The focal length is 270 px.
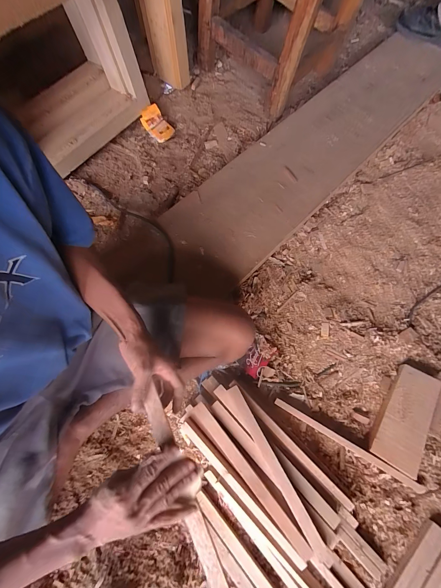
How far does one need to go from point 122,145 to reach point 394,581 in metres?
1.233

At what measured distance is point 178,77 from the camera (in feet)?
2.779

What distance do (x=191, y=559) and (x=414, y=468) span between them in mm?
497

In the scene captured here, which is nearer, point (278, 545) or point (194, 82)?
point (278, 545)

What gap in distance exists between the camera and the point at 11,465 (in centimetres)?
42.1

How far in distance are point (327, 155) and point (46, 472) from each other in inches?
39.72

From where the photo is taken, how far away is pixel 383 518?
555 mm

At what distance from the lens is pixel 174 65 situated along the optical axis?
0.819 meters

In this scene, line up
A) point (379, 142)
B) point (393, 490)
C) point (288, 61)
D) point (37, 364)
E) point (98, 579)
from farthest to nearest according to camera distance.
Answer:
point (379, 142)
point (288, 61)
point (393, 490)
point (98, 579)
point (37, 364)

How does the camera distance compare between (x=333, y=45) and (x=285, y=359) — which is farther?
(x=333, y=45)

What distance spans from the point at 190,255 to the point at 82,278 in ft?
1.042

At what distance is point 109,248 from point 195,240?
9.18 inches

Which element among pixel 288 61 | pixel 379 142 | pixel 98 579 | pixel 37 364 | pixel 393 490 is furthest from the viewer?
pixel 379 142

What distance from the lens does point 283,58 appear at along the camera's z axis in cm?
72.9

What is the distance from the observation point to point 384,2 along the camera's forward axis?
1.140 m

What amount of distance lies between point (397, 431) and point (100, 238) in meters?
0.849

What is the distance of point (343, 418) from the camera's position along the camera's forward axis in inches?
24.46

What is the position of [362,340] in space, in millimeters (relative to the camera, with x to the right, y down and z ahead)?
(361, 118, 680)

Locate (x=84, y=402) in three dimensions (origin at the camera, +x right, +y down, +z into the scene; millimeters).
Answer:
(-251, 200, 495)

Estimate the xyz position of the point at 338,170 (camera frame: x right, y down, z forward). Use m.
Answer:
(0.351, -0.366, 0.794)

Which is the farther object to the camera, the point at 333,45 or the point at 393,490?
the point at 333,45

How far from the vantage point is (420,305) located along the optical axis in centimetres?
72.4

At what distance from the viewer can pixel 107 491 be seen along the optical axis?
0.349 metres
